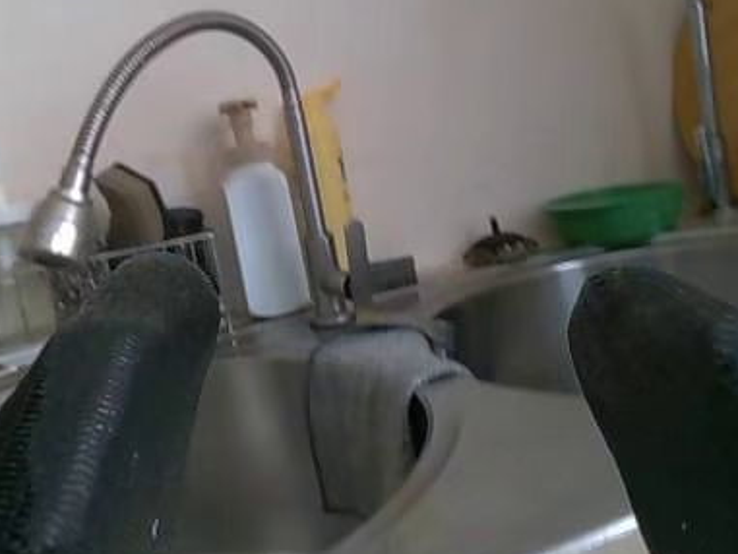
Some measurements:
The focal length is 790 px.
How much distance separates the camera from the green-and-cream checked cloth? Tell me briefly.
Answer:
I can't answer that: there isn't a green-and-cream checked cloth in the photo.
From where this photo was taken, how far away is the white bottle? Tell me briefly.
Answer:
Looking through the camera, the white bottle is about 26.5 in away.
